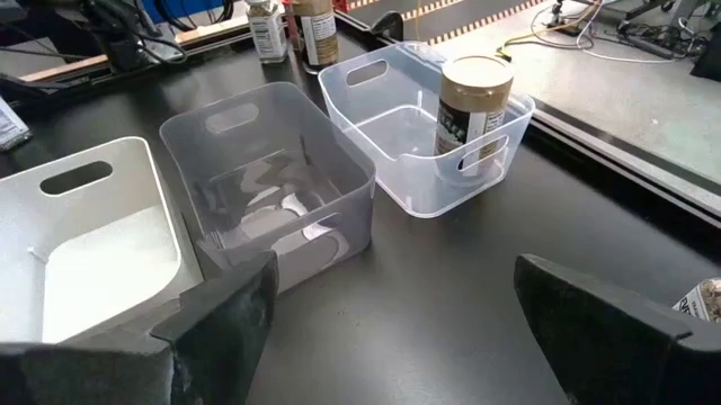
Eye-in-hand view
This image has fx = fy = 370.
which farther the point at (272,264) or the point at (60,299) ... the point at (60,299)
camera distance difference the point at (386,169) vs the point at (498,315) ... 0.06 metres
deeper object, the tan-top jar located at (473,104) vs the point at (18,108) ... the point at (18,108)
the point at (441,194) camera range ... 0.33 metres
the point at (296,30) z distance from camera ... 0.55 metres
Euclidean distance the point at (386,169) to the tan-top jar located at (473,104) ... 0.09 metres
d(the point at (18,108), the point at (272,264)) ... 0.70 metres
